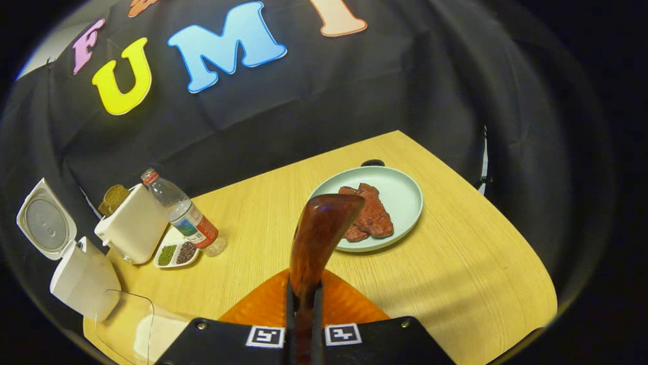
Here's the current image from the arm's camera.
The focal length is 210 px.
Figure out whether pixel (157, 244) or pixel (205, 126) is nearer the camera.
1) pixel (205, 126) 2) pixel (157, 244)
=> 2
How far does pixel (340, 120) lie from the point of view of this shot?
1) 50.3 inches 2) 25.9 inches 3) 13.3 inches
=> 2
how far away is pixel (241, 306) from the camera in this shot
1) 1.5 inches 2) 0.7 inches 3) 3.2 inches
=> 3
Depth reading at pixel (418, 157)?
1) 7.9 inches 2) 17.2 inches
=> 2
